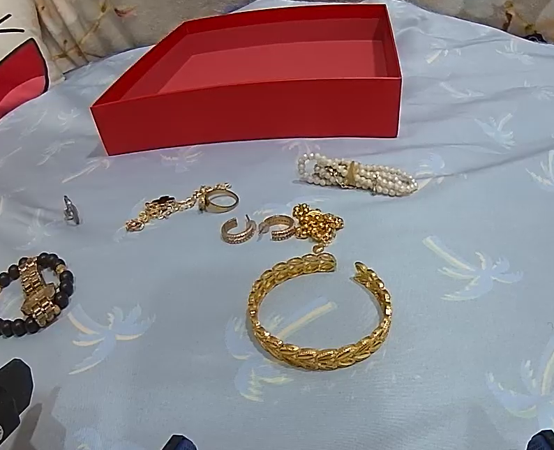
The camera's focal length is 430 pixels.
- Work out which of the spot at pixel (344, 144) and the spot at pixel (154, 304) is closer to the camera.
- the spot at pixel (154, 304)
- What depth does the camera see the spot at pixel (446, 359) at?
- around 14.7 centimeters
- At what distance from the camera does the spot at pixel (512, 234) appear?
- around 20.6 centimeters
